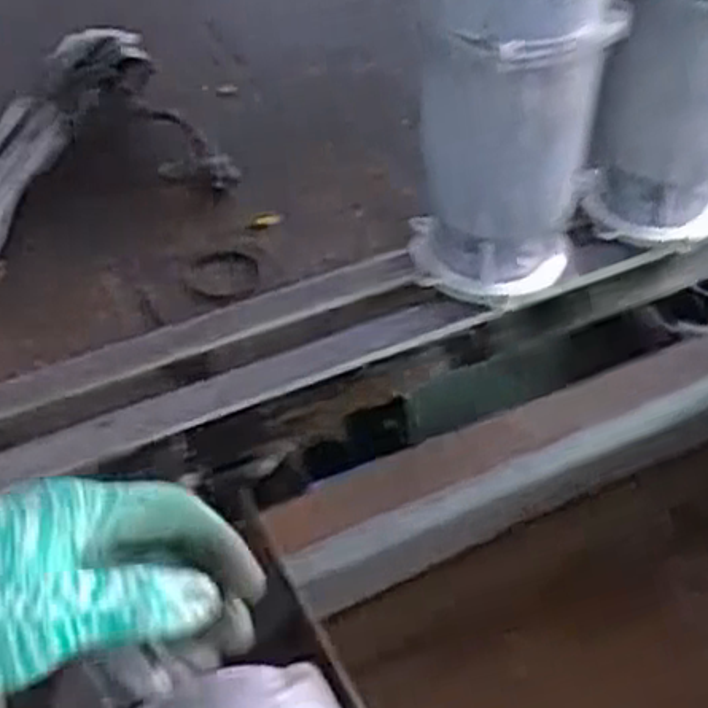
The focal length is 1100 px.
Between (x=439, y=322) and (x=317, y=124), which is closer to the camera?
(x=439, y=322)

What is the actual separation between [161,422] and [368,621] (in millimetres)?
206

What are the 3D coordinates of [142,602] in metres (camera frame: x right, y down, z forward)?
(-0.077, 0.091, 0.410)

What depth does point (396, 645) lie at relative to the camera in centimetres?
80.5

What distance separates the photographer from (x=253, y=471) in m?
0.879

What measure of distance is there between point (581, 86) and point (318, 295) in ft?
0.893

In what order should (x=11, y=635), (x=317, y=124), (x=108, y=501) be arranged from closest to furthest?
1. (x=11, y=635)
2. (x=108, y=501)
3. (x=317, y=124)

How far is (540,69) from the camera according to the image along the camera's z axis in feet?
2.387

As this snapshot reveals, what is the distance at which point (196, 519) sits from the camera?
0.440m

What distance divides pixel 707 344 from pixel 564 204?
155 mm

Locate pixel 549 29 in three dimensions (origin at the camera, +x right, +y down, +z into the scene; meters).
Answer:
(0.128, -0.213, 0.707)

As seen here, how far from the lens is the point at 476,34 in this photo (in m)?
0.711

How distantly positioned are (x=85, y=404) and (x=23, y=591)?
0.432 meters

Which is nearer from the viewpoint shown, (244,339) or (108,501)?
(108,501)

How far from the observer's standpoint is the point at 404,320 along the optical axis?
873 millimetres

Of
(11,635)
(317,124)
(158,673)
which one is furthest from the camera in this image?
(317,124)

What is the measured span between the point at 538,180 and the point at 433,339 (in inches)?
5.78

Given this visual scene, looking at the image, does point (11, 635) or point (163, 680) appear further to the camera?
point (163, 680)

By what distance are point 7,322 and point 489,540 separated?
408 millimetres

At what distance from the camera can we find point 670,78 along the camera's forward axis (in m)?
0.806

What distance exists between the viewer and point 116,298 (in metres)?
0.900

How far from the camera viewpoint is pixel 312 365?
0.837 meters

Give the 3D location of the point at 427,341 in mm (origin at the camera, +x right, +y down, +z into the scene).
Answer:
(57, -10, 852)
